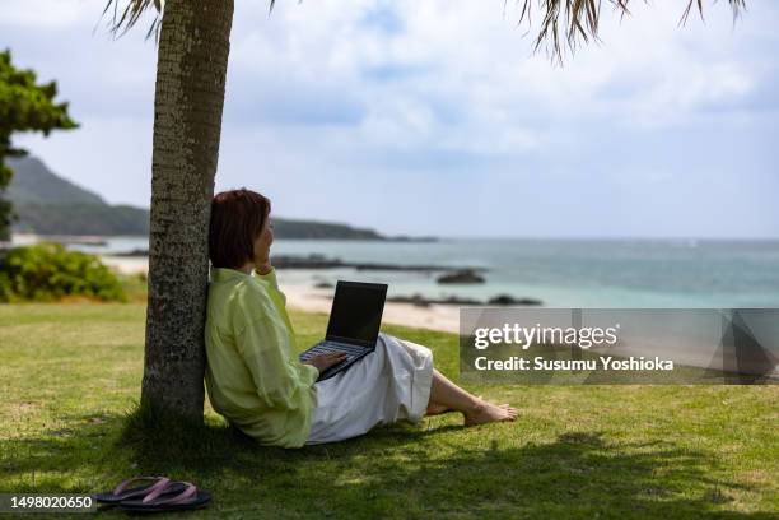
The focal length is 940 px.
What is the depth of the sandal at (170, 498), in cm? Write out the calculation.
Opposite edges: (119, 503), (210, 495)
Physical span ~ 37.6 cm
Apparent span = sqrt((210 - 119)**2 + (503 - 495)**2) = 91 px
Distance = focal length * physical span / apparent span = 940 * 37.6 / 91 = 388.4 cm
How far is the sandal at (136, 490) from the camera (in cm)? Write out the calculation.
Opposite edges: (94, 499), (169, 478)
Physical span ~ 33.1 cm
Apparent span = sqrt((169 - 94)**2 + (499 - 478)**2) = 78 px
Distance = focal length * physical span / apparent span = 940 * 33.1 / 78 = 398.9 cm
